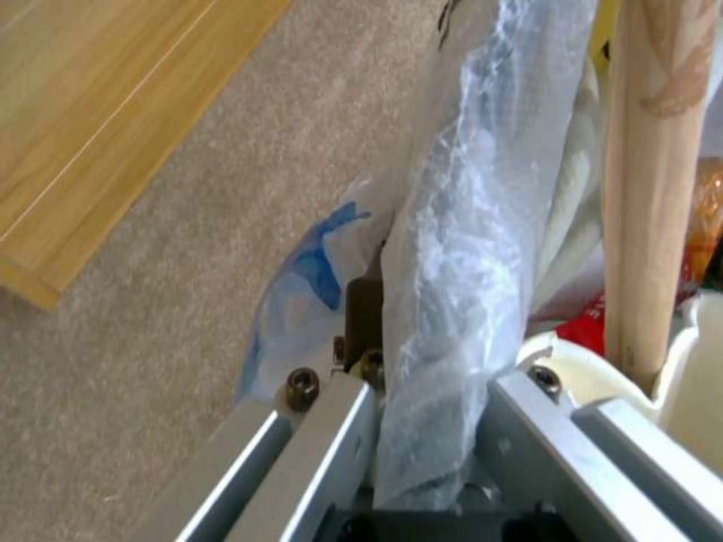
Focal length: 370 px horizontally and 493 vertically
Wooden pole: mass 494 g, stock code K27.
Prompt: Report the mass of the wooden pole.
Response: 494 g

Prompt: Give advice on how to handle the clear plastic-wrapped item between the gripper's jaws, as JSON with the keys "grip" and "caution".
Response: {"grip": "close the jaws gently and evenly on both sides", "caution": "the loose plastic may slip or tear, so lift slowly"}

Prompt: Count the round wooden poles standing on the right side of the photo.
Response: one

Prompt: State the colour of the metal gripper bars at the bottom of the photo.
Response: silver grey

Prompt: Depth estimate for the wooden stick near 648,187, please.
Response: The distance from the camera to the wooden stick near 648,187 is 10.3 cm.

